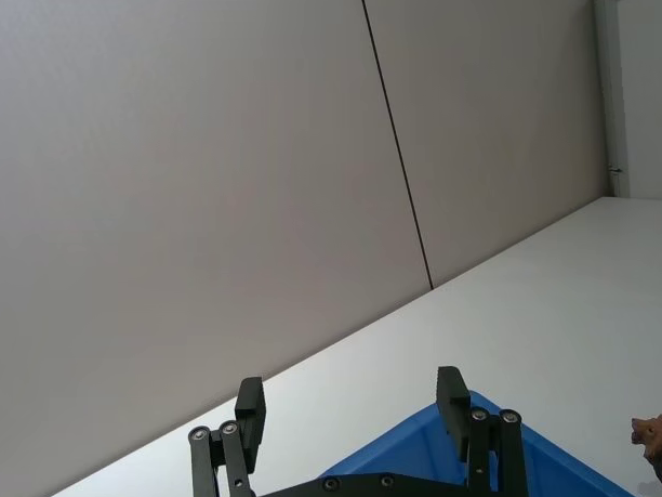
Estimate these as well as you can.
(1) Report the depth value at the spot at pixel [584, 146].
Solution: About 0.751 m.
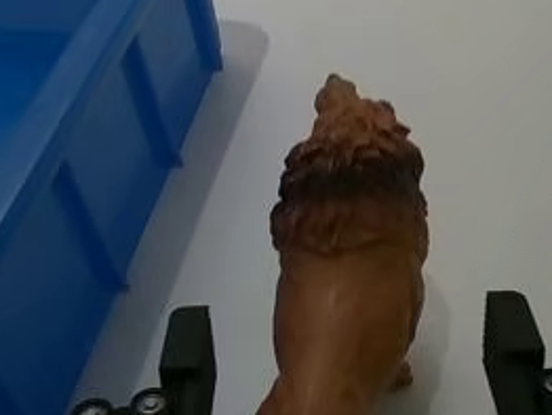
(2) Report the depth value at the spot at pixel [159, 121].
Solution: About 0.245 m.
